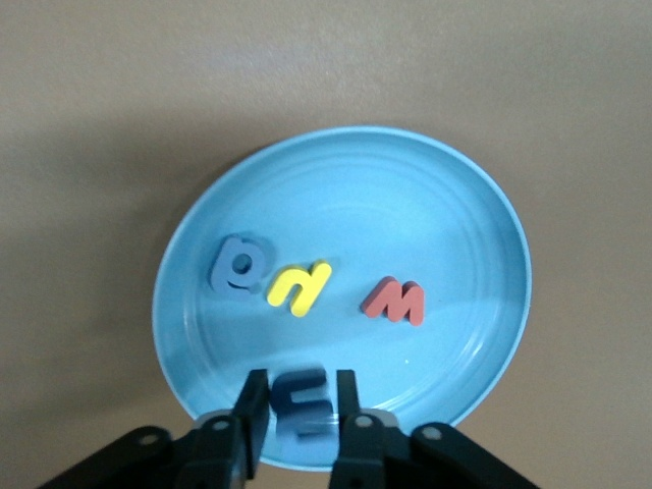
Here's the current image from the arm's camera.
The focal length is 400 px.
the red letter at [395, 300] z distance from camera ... 21.8 centimeters
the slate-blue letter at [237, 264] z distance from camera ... 20.1 centimeters
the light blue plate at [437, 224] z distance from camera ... 21.3 centimeters
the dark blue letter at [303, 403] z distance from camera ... 15.5 centimeters
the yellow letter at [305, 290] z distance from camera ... 20.6 centimeters
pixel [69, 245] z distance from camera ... 19.0 centimeters
